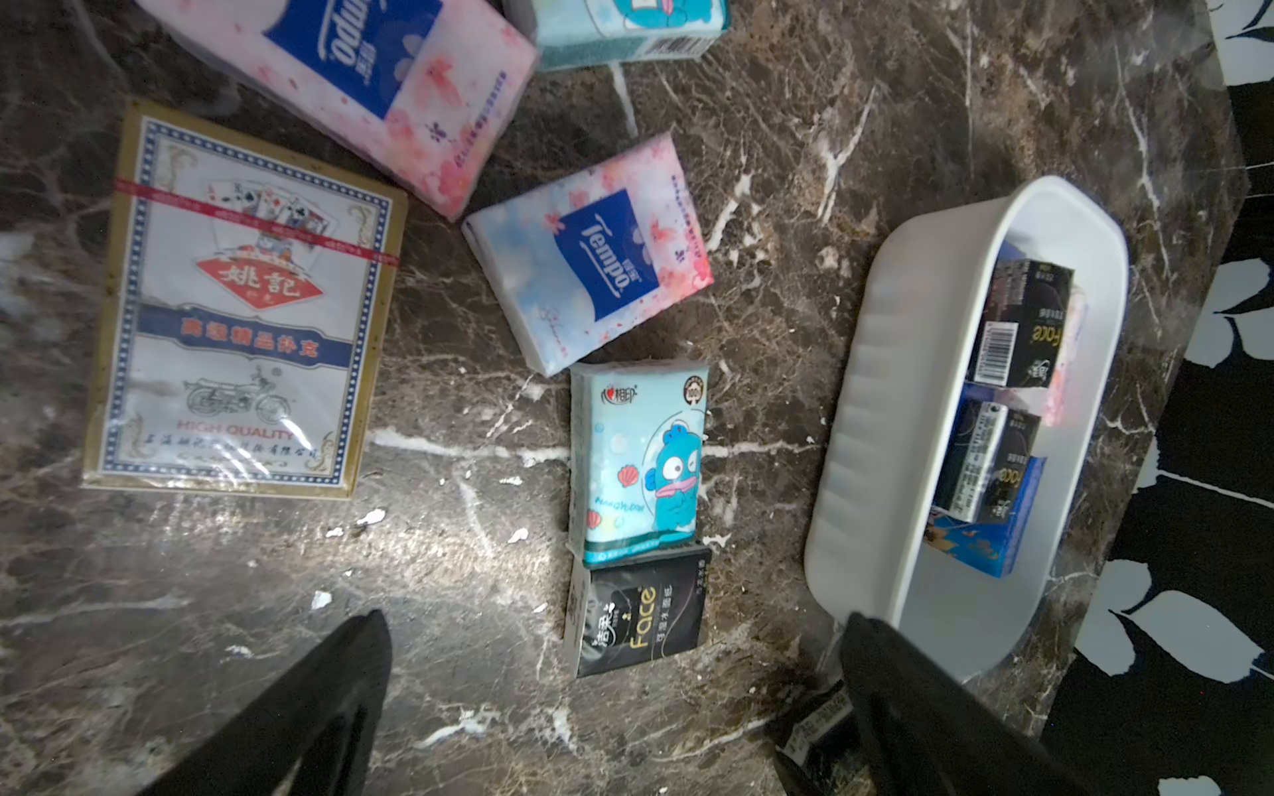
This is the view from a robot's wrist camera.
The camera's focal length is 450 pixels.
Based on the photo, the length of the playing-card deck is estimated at 0.086m.
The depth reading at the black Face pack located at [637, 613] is 0.191m.
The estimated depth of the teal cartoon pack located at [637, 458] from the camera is 0.167m.
